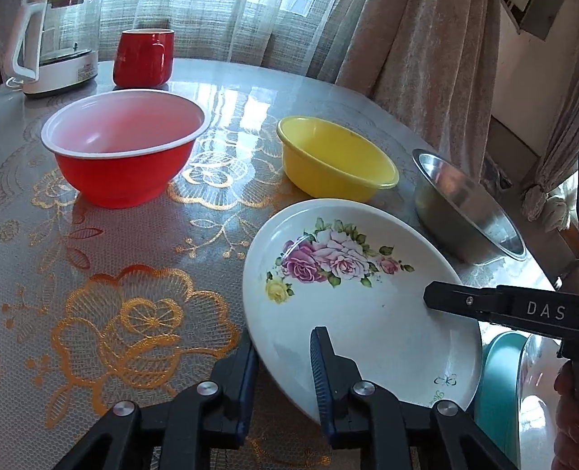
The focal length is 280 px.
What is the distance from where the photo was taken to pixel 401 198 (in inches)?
11.85

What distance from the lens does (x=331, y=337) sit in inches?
5.60

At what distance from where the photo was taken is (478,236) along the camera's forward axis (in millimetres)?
209

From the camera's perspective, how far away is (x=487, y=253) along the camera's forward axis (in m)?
0.222

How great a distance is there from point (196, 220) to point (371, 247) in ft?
0.398

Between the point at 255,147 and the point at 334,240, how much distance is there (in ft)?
0.463

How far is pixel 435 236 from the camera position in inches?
10.16

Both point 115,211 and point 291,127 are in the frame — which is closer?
point 115,211

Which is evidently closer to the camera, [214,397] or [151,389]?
[214,397]

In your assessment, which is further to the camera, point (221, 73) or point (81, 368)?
point (221, 73)

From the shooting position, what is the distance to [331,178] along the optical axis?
20.2 centimetres

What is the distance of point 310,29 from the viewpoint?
79.0 centimetres

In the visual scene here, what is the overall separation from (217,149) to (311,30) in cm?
86.7

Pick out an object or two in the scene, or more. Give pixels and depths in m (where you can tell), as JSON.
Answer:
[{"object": "yellow bowl", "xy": [336, 159], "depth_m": 0.279}, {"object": "round table", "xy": [60, 285], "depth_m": 0.108}, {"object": "red mug", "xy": [144, 57], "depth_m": 0.273}, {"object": "red bowl", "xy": [123, 145], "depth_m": 0.186}, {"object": "glass kettle", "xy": [60, 37]}, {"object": "teal plate", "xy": [505, 371], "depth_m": 0.159}]

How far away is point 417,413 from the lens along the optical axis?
0.063m

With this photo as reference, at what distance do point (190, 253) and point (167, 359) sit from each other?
65 mm

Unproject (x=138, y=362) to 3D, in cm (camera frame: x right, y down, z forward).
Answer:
(-6.7, 5.5, 10.1)

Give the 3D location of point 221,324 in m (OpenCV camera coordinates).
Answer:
(-0.034, 0.044, 0.129)
